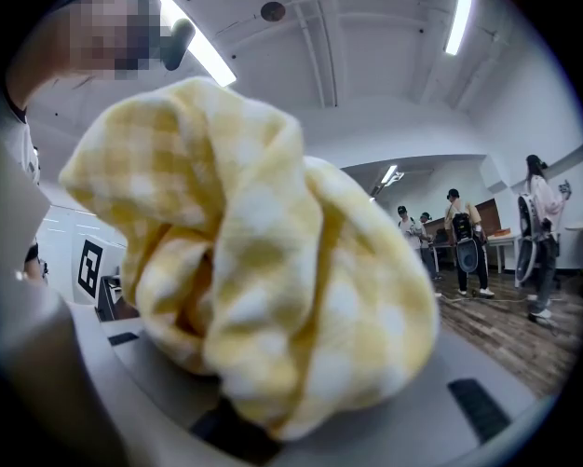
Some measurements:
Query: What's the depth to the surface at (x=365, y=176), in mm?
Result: approximately 3977 mm
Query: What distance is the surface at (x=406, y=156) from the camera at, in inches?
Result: approximately 52.6 in
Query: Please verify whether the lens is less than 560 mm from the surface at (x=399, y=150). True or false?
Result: false
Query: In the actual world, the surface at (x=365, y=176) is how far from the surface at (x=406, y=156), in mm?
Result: approximately 2912 mm
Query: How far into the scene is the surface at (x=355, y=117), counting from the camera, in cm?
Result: approximately 159.1 cm
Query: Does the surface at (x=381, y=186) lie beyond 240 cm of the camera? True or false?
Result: true
